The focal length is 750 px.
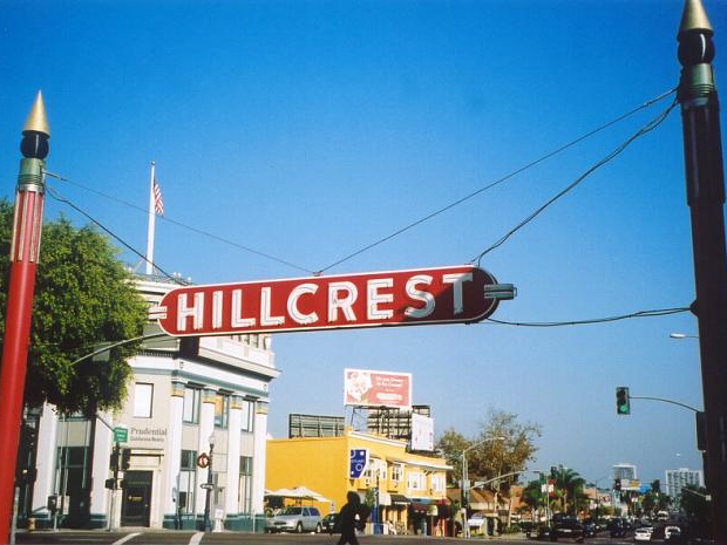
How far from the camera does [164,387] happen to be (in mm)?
44463

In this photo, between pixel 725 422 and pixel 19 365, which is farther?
pixel 19 365

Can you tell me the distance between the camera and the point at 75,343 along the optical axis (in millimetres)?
25505

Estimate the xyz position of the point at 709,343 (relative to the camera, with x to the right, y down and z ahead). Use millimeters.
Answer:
(4828, 997, 10546)

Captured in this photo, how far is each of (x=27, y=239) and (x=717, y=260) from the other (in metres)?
13.6

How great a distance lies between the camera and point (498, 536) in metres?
70.5

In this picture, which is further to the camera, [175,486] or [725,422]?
[175,486]

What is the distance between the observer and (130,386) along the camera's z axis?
43.2 metres

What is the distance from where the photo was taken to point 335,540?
2582cm

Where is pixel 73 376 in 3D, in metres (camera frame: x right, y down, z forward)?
(-10.00, 3.60, 25.75)

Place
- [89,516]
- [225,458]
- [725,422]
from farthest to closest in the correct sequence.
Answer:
1. [225,458]
2. [89,516]
3. [725,422]

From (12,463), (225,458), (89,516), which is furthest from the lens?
(225,458)

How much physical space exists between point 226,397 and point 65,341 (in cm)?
2512

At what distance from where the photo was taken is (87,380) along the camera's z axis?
2674cm

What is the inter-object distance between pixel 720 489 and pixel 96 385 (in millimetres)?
22074

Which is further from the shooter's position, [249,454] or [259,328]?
[249,454]

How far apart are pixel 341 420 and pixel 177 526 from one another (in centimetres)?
3426

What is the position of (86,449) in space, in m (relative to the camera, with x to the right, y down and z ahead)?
(-15.70, 10.03, 42.35)

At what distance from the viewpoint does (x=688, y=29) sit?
459 inches

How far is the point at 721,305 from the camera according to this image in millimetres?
10627

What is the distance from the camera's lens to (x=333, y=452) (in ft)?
194

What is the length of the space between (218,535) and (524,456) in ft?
170

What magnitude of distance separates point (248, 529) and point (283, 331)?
118 feet
